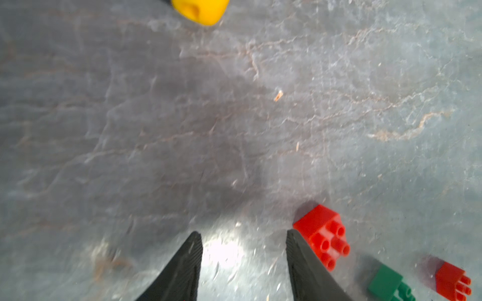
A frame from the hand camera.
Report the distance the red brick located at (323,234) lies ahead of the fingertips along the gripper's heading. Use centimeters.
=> 2.1 cm.
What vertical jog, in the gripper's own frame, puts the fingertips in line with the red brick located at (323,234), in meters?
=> Down by 0.022 m.
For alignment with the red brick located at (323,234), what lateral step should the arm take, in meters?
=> Right by 0.060 m.
